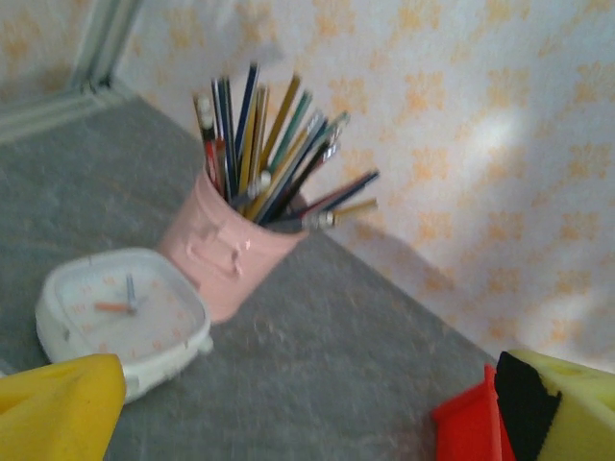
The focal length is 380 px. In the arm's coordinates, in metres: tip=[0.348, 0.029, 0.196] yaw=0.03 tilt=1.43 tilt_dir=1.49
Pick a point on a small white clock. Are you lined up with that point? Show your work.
Small white clock: pixel (126, 318)
Spot straight below the gripper: below the image
Offset right in the image: about -0.031 m
Offset up in the image: about 0.106 m
Image right, in the arm's axes = (cos(yaw), sin(yaw)) = (cos(0.03), sin(0.03)) = (1.000, 0.030)
Image up, in the arm's axes = (-sin(yaw), cos(yaw)) = (-0.030, 1.000)
Move = offset right * image right + offset up * image up = -0.031 * (1.000, 0.030) + 0.106 * (-0.030, 1.000) = (-0.034, 0.105) m
Goal = tip + move = (0.348, 0.029) + (-0.034, 0.105) = (0.314, 0.134) m
Length of the move = sqrt((-0.034)^2 + 0.105^2) = 0.110 m
Lined up (within 0.02 m)? 0.110 >= 0.02, so no
